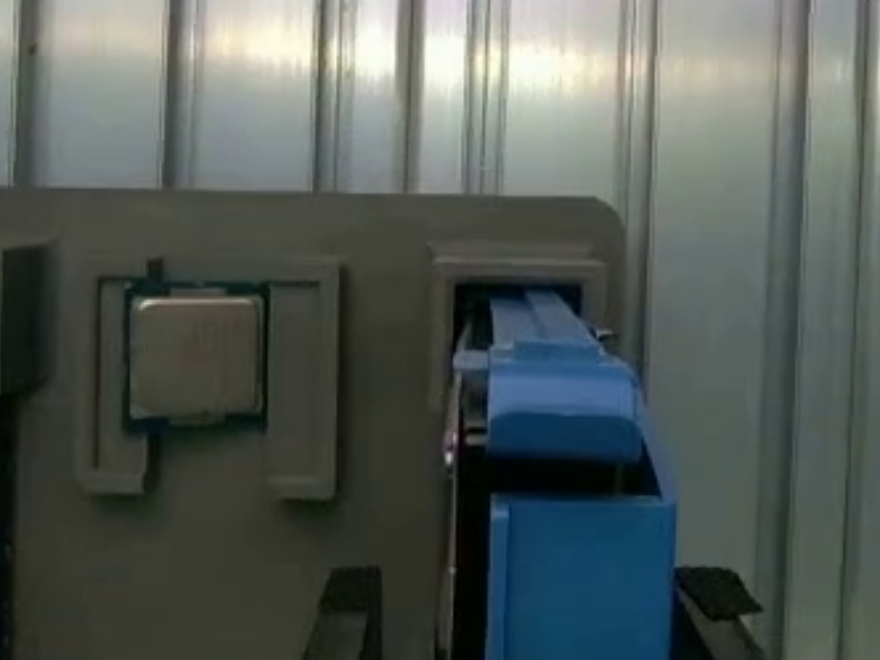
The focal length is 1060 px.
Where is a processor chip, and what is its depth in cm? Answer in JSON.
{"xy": [197, 356], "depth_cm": 26.0}
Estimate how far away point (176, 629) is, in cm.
27.0
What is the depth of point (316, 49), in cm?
27.7
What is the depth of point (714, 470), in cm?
27.7
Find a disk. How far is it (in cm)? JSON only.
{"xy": [563, 531], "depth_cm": 11.7}
